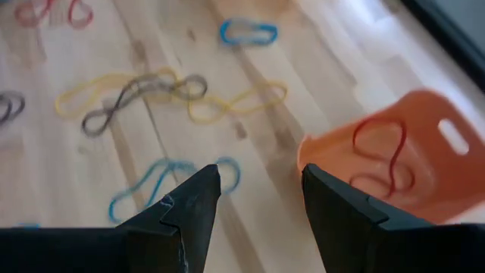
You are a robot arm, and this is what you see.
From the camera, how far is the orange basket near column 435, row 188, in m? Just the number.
0.24
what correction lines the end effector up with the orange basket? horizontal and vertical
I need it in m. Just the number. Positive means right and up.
(+0.18, -0.08)
